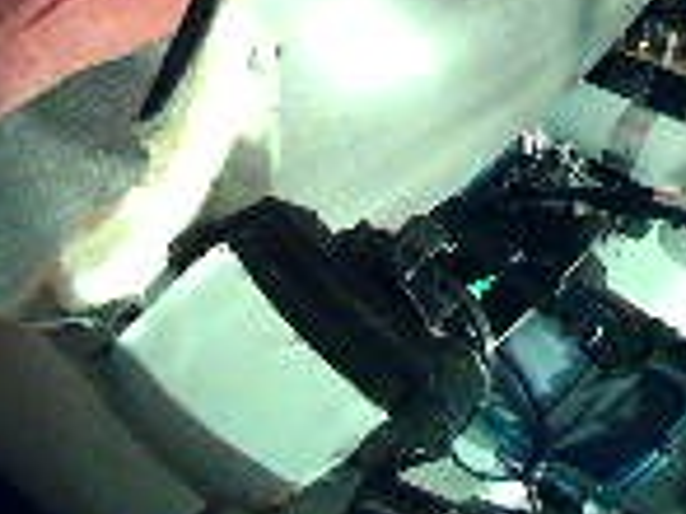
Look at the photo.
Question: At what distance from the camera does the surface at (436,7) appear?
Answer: about 14.9 centimetres

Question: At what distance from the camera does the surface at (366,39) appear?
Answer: about 15.0 centimetres

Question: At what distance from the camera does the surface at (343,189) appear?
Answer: about 22.5 centimetres

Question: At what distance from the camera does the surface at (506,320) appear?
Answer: about 47.0 centimetres

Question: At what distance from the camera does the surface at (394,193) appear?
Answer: about 25.3 centimetres

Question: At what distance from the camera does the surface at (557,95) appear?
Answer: about 27.9 centimetres

